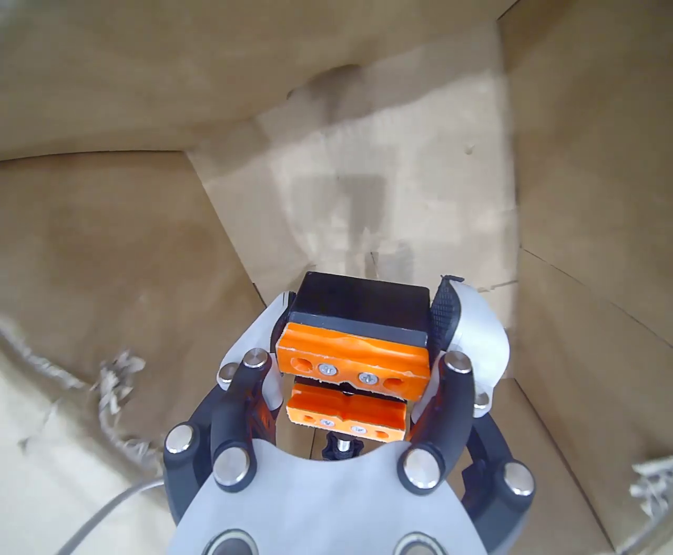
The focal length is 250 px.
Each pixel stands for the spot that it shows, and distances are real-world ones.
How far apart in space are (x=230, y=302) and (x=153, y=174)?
10.3 centimetres

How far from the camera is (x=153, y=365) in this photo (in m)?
0.131

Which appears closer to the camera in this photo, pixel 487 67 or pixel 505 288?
pixel 487 67

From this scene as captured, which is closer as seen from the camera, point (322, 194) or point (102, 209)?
point (102, 209)

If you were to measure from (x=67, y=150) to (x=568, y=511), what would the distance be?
0.363 m

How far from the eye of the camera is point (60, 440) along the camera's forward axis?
3.70 inches

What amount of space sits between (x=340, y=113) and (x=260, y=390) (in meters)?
0.172

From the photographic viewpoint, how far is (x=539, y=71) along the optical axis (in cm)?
11.1

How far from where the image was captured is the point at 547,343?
183mm

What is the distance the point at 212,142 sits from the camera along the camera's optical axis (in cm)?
18.1

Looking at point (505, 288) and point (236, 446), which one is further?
point (505, 288)

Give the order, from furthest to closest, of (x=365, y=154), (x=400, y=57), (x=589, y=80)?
1. (x=365, y=154)
2. (x=400, y=57)
3. (x=589, y=80)

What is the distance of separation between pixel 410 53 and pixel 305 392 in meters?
0.193

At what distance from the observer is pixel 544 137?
0.414 feet

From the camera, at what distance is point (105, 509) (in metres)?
0.111

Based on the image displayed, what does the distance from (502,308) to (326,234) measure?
0.168 metres

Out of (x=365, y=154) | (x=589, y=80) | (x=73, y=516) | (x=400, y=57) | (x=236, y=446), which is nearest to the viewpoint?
(x=236, y=446)

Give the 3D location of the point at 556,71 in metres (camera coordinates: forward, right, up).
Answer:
(0.102, 0.100, 0.096)

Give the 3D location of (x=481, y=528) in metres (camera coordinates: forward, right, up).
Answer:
(0.055, 0.033, -0.055)

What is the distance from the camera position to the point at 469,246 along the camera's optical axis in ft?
0.662

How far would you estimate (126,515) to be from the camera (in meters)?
0.115

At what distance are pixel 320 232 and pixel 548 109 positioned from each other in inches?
6.12

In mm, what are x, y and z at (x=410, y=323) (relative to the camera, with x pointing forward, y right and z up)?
(100, 30, -16)
